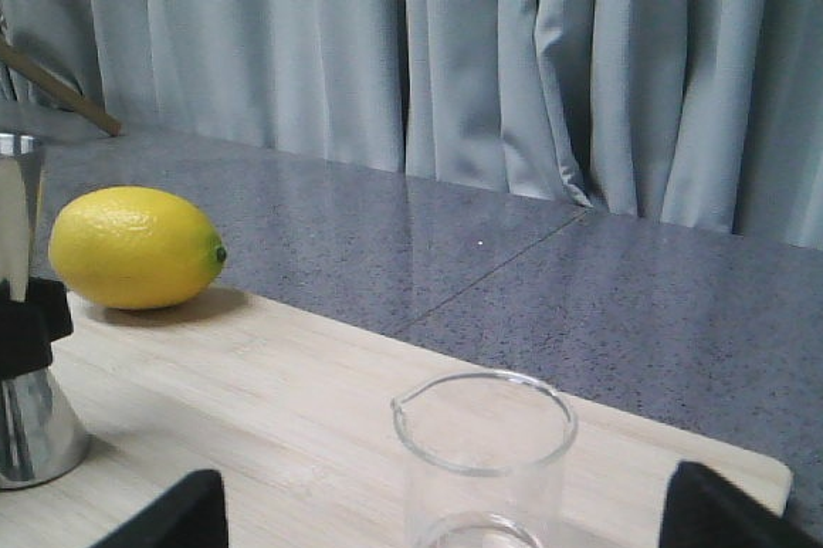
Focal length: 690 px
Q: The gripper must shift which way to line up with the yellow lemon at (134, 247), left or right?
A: left
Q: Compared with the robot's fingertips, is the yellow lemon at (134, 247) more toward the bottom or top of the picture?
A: top
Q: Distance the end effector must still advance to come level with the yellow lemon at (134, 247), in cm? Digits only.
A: 23.1
